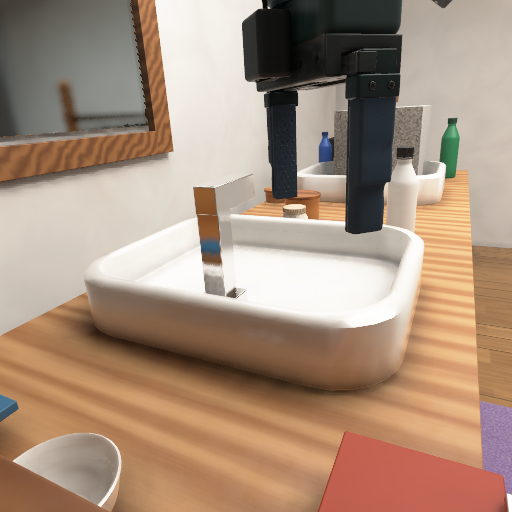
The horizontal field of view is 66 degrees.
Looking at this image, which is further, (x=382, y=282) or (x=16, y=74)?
(x=16, y=74)

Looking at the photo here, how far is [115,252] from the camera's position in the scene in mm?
742

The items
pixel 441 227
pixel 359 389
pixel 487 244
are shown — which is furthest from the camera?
pixel 487 244

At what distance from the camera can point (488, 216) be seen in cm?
331.9

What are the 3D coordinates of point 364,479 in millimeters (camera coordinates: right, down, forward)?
(82, 169, 300)

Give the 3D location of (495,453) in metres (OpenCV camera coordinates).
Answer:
(0.847, 0.698, 1.399)

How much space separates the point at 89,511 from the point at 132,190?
132.6cm

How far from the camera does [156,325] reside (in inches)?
23.07

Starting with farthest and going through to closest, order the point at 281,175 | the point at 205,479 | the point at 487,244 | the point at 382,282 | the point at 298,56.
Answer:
the point at 487,244 > the point at 382,282 > the point at 205,479 > the point at 281,175 > the point at 298,56

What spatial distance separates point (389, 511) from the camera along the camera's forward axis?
27.5 cm

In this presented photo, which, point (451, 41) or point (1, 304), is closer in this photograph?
point (1, 304)

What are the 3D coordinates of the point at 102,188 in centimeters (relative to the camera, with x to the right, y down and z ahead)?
(-49.1, -21.6, 126.5)

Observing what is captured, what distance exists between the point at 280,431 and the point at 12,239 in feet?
2.98

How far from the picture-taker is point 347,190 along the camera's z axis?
0.23m

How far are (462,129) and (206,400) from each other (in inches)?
135.00

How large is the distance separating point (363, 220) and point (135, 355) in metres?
0.47

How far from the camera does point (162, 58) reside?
4.761 feet

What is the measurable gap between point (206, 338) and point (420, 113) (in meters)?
1.25

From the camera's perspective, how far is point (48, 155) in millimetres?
1054

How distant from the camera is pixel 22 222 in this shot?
104.0 centimetres

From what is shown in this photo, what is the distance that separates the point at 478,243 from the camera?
3.42m

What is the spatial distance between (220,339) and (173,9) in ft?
4.66
